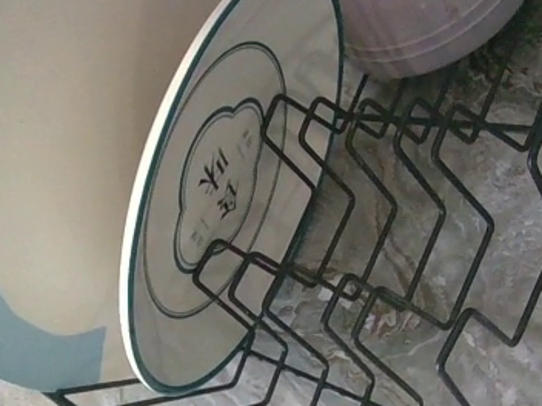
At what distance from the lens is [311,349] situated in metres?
0.33

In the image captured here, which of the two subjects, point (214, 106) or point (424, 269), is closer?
point (214, 106)

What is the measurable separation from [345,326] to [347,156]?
10.9cm

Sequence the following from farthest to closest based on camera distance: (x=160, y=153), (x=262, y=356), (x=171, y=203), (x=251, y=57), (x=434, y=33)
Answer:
(x=262, y=356) > (x=434, y=33) > (x=251, y=57) > (x=171, y=203) > (x=160, y=153)

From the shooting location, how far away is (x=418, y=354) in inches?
11.97

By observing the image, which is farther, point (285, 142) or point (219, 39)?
point (285, 142)

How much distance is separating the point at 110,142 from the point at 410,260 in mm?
174

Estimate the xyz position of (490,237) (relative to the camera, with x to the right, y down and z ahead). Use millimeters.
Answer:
(107, 18, 310)

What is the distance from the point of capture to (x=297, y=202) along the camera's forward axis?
35.2 centimetres

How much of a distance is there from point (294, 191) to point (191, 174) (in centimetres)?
10.6

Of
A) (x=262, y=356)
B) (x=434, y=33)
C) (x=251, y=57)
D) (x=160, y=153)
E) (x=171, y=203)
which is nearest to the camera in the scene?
(x=160, y=153)

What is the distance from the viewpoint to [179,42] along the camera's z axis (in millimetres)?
260

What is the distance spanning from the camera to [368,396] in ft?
0.99

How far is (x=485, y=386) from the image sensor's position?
0.28 m

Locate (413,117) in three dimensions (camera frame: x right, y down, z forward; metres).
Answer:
(0.080, -0.048, 0.361)

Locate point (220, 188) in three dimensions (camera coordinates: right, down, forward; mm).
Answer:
(-23, -6, 279)

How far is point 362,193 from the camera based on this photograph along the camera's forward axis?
1.198 ft

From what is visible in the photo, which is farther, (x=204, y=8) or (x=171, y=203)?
(x=204, y=8)

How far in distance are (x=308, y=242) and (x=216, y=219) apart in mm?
101

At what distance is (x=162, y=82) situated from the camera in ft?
0.84

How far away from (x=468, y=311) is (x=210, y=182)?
0.456 feet

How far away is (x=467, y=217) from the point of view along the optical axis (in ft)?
1.06

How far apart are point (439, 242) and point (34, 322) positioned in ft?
0.68
